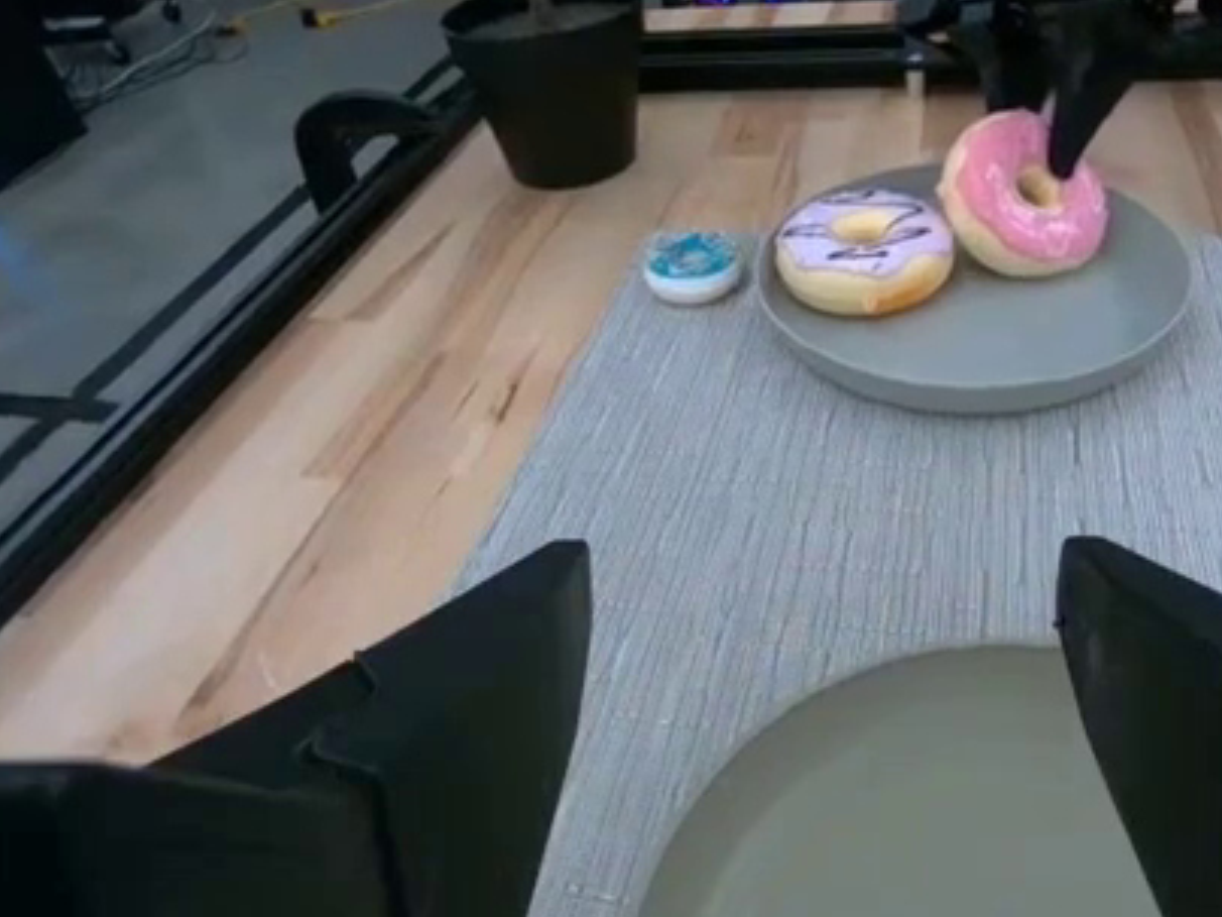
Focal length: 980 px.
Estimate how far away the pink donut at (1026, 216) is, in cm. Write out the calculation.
Actual span ≈ 8.1 cm
Edges: (958, 139), (1080, 261)
Span in the image = sqrt((1080 - 958)^2 + (261 - 139)^2) = 173 px
Depth = focal length * actual span / span in the image = 980 * 8.1 / 173 = 45.9 cm
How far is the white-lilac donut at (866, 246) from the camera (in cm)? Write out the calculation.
Actual span ≈ 8.2 cm
Edges: (775, 252), (954, 252)
Span in the image = 954 - 775 = 179 px
Depth = focal length * actual span / span in the image = 980 * 8.2 / 179 = 44.9 cm
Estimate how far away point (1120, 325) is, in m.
0.430
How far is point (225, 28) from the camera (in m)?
3.992
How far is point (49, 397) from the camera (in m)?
2.016
